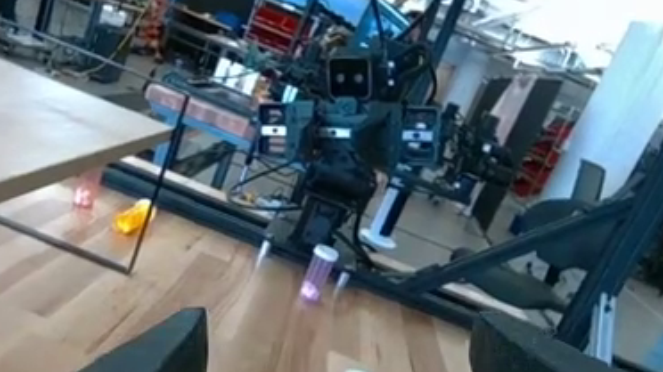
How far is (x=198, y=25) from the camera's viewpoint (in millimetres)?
4155

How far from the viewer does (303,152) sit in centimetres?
67.3

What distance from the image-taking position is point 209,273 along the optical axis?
610 mm

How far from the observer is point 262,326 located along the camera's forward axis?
1.789 ft

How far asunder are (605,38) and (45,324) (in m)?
4.53

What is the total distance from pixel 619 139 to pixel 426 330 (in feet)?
12.50

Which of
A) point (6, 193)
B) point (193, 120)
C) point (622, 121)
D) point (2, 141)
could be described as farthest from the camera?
point (622, 121)

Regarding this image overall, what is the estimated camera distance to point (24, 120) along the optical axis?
0.36m

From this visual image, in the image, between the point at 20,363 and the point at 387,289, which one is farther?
the point at 387,289

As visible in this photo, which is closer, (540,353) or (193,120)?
(540,353)

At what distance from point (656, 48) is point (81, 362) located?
4351 mm

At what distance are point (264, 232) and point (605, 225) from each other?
0.42m

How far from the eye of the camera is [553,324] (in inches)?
31.61

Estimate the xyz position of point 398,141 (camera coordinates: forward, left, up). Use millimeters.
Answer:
(587, -65, 43)

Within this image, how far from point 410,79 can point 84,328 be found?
16.21 inches

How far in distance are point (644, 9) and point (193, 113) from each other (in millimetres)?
3584

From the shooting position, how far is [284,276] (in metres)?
0.69

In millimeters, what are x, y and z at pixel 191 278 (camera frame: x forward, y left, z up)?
(583, 145, -96)

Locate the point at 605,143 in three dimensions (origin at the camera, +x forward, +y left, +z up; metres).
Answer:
(4.055, -1.849, 0.280)

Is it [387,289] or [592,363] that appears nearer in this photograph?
[592,363]

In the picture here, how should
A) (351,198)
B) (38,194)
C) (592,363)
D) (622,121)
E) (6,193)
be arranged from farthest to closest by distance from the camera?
1. (622,121)
2. (351,198)
3. (38,194)
4. (6,193)
5. (592,363)

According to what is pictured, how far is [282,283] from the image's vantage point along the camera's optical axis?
0.66 m

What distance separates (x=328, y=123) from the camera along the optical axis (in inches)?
25.42
